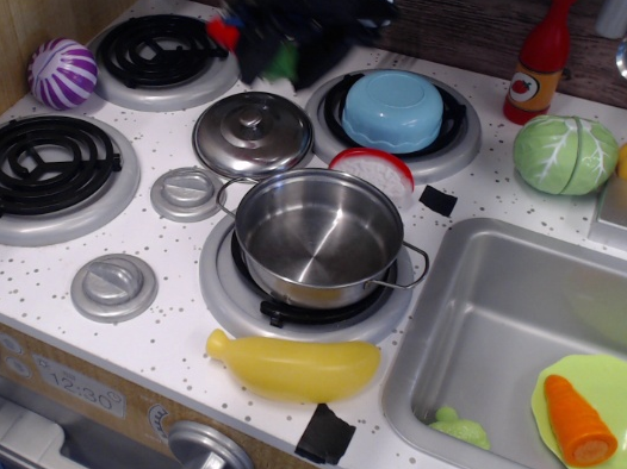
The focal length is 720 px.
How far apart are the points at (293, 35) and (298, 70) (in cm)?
4.0
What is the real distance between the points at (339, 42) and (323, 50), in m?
0.01
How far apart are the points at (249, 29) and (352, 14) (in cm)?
5.7
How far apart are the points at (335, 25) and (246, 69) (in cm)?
5.7
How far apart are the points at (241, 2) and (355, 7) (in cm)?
6.7
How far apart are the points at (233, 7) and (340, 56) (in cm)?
7.4
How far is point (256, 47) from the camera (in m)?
0.39
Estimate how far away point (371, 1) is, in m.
0.41
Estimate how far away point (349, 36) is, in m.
0.41
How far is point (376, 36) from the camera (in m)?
0.42
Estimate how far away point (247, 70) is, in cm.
41.3
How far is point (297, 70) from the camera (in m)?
0.45
